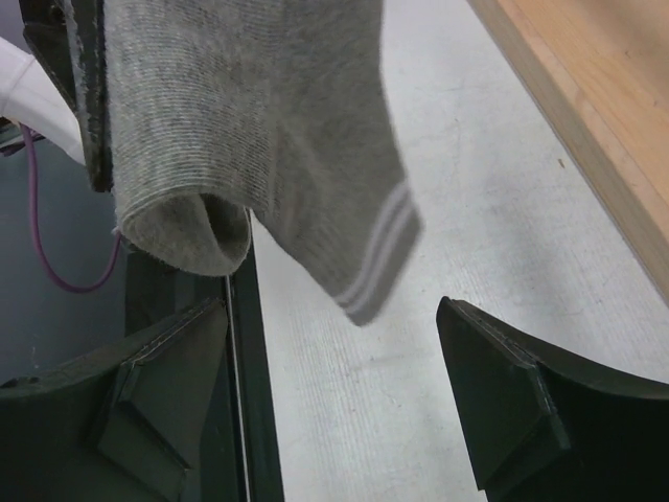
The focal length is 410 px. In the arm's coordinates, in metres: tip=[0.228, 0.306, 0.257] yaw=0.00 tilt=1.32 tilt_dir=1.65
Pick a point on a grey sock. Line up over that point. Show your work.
Grey sock: pixel (247, 104)
Where the gripper would land: (324, 301)
Error right in the picture: about 0.005 m, ignoring height (the point only appears left of the landing spot because of the viewpoint)
Error up in the picture: about 0.020 m
Picture right, in the arm's axes = (cos(yaw), sin(yaw)) = (cos(0.00), sin(0.00)) = (1.000, 0.000)
Picture up, in the arm's axes = (-sin(yaw), cos(yaw)) = (0.000, 1.000)
Move = error right * picture right + error up * picture up = 0.005 * (1.000, 0.000) + 0.020 * (0.000, 1.000) = (0.005, 0.020) m
Goal = tip + move = (0.228, 0.306) + (0.005, 0.020) = (0.233, 0.326) m
Distance to move = sqrt(0.005^2 + 0.020^2) = 0.021 m
Lined up before moving (within 0.02 m)? 0.021 >= 0.02, so no
